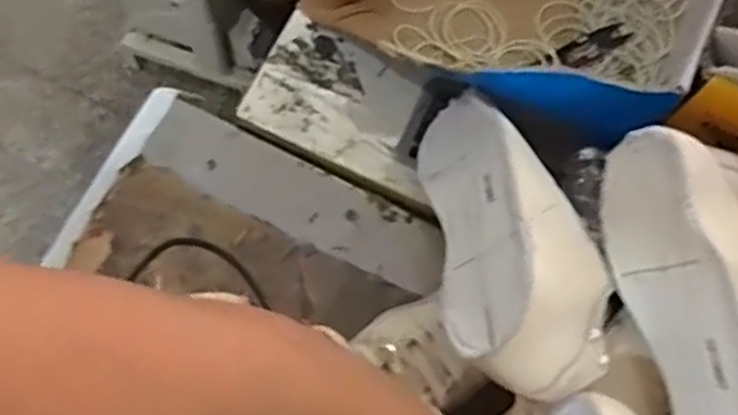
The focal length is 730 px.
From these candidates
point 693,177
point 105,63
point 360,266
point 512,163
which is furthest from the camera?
point 105,63

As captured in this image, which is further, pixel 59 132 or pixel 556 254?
pixel 59 132

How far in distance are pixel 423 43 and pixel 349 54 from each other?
0.217 ft

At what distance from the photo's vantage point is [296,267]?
58.6 centimetres

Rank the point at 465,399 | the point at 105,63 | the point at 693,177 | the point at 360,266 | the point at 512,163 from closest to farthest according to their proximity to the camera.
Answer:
1. the point at 693,177
2. the point at 512,163
3. the point at 465,399
4. the point at 360,266
5. the point at 105,63

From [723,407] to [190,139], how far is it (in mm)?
430

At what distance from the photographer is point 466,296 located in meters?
0.458

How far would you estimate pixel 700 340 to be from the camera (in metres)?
0.442

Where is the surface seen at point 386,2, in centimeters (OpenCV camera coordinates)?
(1.5, -18.5, 65.1)

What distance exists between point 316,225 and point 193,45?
852mm

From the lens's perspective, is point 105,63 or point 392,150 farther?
point 105,63

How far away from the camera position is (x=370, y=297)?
58.0cm

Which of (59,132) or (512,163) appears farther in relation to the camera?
(59,132)

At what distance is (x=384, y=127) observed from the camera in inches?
24.59

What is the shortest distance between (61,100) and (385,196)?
3.511ft

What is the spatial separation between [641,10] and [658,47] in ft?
0.124

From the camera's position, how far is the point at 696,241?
43.4cm

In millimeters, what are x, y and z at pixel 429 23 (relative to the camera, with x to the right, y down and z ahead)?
(53, -166, 654)

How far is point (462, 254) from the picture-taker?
483 millimetres

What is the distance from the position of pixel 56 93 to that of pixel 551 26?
1.127 metres

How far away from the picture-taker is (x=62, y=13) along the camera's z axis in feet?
4.784

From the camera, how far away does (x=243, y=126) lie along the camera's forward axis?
2.037 ft

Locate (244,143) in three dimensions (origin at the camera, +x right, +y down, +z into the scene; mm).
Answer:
(-109, -55, 622)
